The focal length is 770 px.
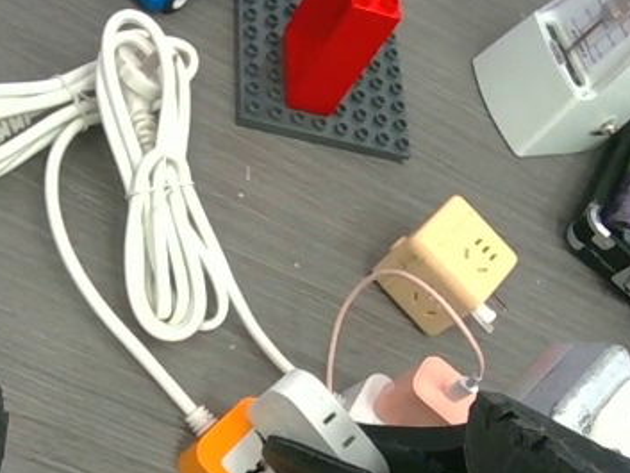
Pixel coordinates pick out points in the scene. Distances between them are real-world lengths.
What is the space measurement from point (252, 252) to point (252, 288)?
0.024 m

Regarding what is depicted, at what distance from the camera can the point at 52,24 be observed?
1.579 ft

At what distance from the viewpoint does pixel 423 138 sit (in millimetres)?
583

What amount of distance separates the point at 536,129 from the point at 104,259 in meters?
0.346

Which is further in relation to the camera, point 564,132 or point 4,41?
point 564,132

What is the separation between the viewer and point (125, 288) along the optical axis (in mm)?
420

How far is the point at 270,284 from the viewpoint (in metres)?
0.463

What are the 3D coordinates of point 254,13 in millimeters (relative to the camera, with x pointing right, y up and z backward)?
(-44, 154, -550)

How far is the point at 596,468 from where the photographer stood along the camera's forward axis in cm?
10.0

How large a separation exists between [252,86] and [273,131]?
0.107 ft

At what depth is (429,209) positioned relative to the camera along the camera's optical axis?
552mm

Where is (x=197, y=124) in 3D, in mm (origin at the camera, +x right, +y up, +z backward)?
(-76, 71, -496)

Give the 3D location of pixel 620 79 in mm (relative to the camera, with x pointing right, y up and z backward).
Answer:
(213, 109, -573)

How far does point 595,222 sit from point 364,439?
31.6 cm

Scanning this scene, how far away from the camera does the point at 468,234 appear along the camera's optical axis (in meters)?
0.474

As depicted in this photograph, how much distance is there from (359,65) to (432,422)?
0.224 m

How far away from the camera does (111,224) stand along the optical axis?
0.434 meters

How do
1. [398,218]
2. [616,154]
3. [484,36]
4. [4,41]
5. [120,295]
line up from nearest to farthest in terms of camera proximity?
[120,295]
[4,41]
[398,218]
[616,154]
[484,36]

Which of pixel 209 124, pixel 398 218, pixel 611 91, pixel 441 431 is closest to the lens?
pixel 441 431

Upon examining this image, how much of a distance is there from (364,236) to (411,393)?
14.8 centimetres

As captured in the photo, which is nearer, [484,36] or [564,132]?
[564,132]

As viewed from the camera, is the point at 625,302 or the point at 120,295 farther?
the point at 625,302

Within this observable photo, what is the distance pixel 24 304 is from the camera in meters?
0.390
